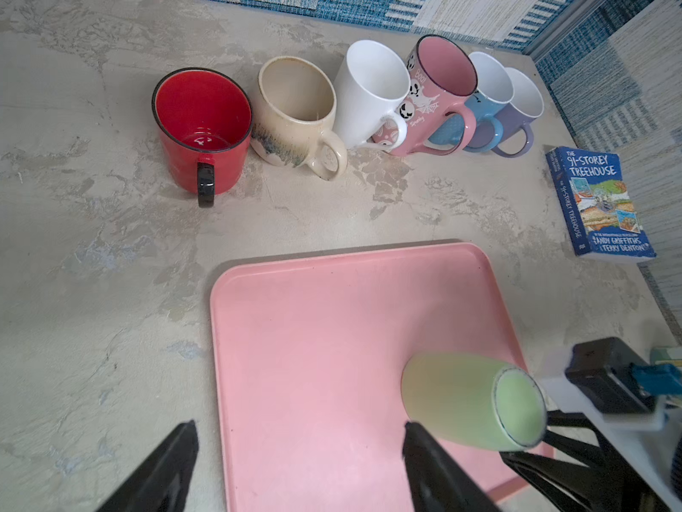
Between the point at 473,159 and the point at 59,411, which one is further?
the point at 473,159

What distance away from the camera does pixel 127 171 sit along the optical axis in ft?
0.908

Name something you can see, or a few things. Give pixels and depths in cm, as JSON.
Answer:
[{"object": "pink tray", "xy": [306, 318], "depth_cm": 31.3}, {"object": "pale green mug", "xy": [452, 399], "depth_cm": 28.7}]

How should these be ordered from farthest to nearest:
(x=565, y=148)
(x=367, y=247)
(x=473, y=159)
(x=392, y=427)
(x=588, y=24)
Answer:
(x=588, y=24) → (x=565, y=148) → (x=473, y=159) → (x=367, y=247) → (x=392, y=427)

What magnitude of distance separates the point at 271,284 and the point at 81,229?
193 mm

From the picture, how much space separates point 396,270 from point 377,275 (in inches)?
1.15

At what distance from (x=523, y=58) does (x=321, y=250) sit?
28.87 inches

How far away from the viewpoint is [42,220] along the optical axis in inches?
9.16

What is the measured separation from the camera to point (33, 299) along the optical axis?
216mm

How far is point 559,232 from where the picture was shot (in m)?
0.550

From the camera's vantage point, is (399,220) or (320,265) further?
(399,220)

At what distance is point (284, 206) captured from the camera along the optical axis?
13.55 inches

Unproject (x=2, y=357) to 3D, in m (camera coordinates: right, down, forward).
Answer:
(-0.276, 0.079, 0.198)

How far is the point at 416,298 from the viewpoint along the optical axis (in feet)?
1.253

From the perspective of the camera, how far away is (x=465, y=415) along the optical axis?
0.276 metres

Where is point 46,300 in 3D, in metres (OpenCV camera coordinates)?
(-0.261, 0.037, 0.219)

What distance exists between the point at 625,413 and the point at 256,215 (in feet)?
1.066

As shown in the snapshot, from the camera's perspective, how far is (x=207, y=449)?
0.802 ft
